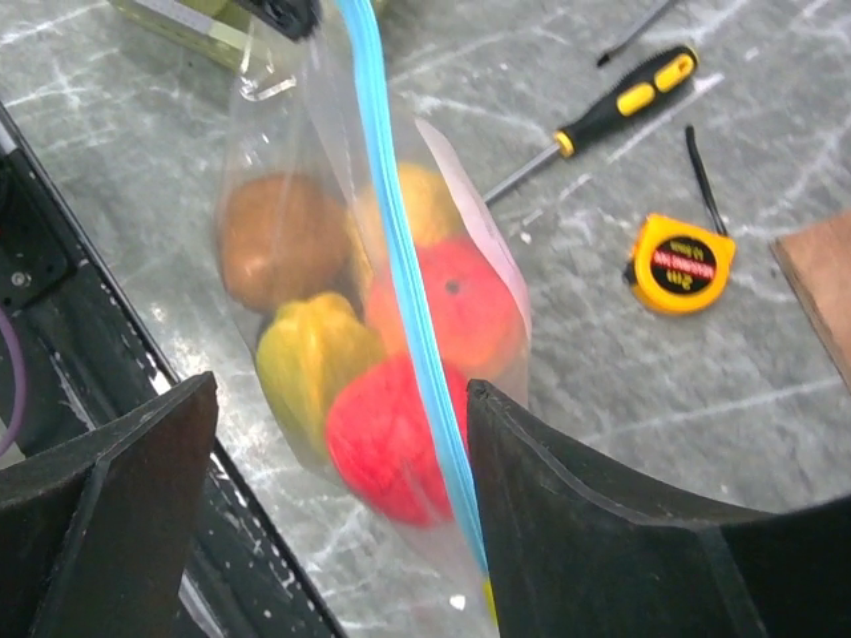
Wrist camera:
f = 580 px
- From the tips of the fingers, how far is it to the red fruit located at (379, 435)?
A: 3.7 centimeters
B: 7.3 centimeters
C: 5.2 centimeters
- B: 7.3 centimeters
- How far is the yellow tape measure located at (676, 273) from the end of the gripper fingers?
A: 29.6 centimeters
B: 48.8 centimeters
C: 80.5 centimeters
- A: 29.6 centimeters
